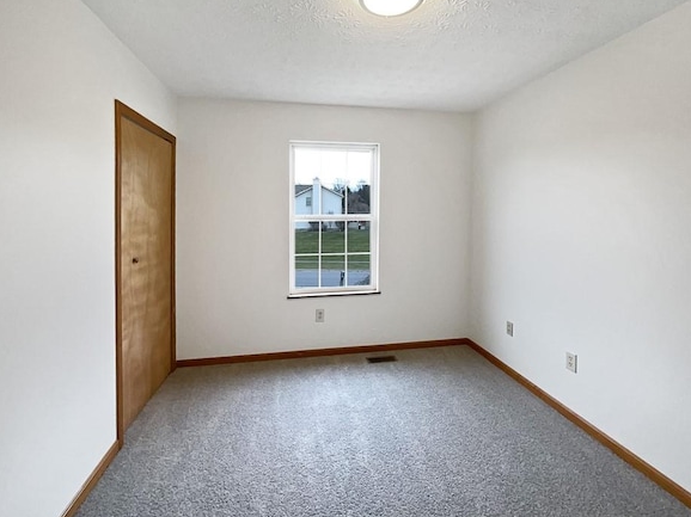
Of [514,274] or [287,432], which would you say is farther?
[514,274]

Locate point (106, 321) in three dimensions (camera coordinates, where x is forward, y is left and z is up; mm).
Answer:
(2205, 1300, -346)

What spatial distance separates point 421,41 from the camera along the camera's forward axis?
2334mm

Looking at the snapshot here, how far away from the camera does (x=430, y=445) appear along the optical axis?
93.3 inches

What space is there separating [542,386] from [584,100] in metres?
2.01

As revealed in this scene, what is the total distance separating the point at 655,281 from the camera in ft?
6.81

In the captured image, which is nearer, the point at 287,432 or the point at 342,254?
the point at 287,432

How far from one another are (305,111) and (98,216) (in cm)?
214

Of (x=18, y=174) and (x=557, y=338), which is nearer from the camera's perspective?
(x=18, y=174)

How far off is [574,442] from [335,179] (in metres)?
2.83

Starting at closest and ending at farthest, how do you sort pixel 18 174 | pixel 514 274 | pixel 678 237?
pixel 18 174
pixel 678 237
pixel 514 274

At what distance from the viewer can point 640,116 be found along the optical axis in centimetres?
215

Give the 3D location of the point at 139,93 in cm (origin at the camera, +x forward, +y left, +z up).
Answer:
(263, 134, 107)

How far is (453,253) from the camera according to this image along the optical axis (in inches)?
162

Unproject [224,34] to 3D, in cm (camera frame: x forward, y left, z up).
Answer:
(226, 68, 125)

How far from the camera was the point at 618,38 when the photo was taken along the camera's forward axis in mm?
2259

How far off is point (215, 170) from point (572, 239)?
287 centimetres

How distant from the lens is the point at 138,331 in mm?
2734

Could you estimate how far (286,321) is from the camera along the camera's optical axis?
3804 mm

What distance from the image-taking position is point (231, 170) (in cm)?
358

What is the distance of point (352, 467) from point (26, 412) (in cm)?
150

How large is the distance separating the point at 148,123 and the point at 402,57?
5.77 feet

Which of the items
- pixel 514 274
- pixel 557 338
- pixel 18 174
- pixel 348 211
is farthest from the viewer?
pixel 348 211
